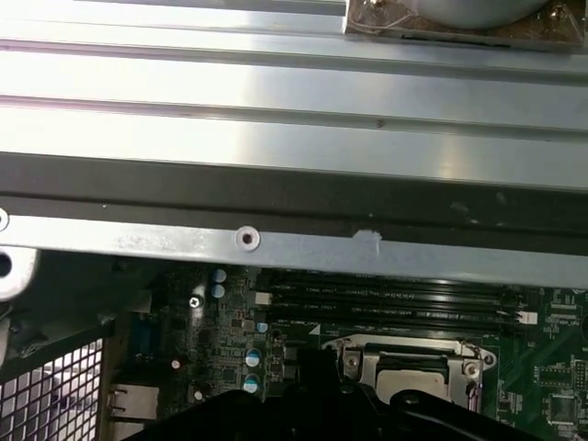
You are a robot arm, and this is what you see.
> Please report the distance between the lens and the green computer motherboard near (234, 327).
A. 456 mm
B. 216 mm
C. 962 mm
B. 216 mm
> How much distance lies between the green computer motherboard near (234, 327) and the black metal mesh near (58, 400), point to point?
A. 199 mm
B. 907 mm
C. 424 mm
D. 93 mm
D. 93 mm
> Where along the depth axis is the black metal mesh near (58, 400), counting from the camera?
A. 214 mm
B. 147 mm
B. 147 mm
